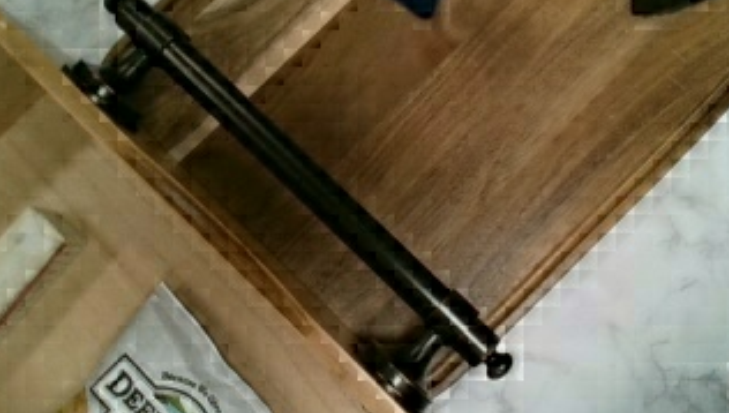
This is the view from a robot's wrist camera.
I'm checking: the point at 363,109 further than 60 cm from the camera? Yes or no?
no
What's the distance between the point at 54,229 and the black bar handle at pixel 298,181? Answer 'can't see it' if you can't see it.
14.8 cm
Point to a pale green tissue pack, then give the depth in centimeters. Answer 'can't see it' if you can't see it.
can't see it
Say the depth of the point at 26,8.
49.4 cm
